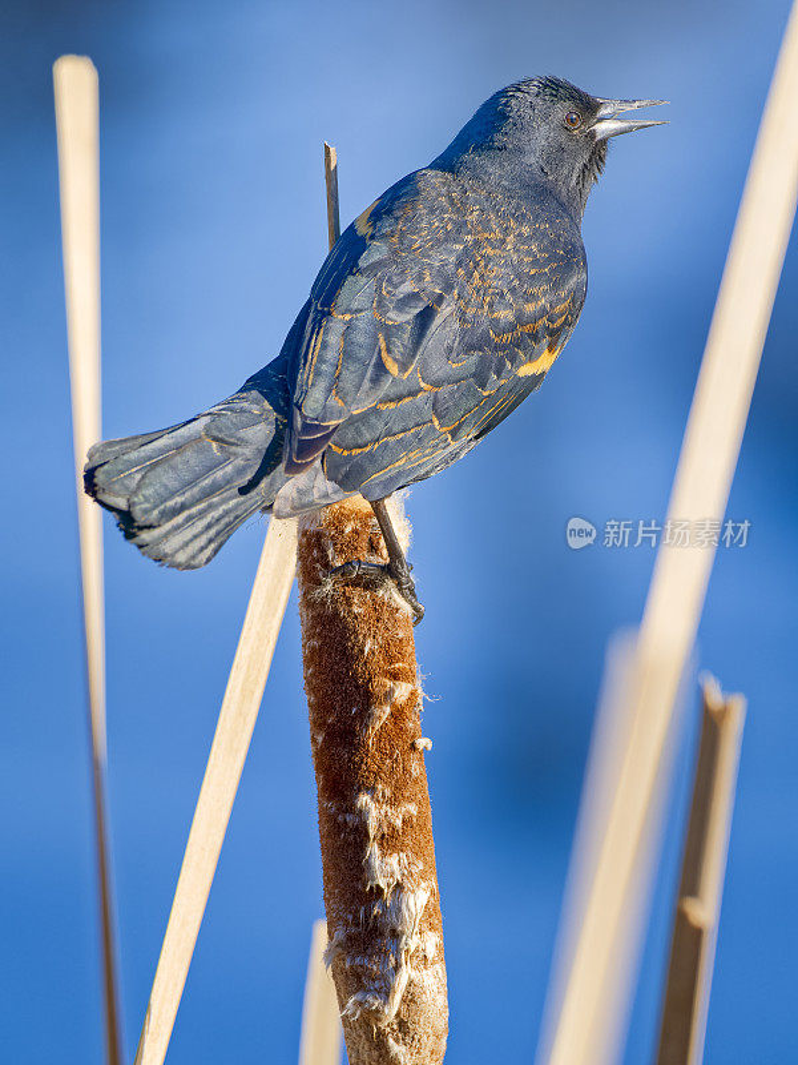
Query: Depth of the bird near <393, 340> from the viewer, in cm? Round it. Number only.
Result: 42
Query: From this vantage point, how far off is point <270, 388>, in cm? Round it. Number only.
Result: 42
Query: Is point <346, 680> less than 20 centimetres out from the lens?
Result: no
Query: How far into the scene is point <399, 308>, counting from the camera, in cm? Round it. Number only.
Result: 43
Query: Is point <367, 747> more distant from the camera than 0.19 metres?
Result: yes
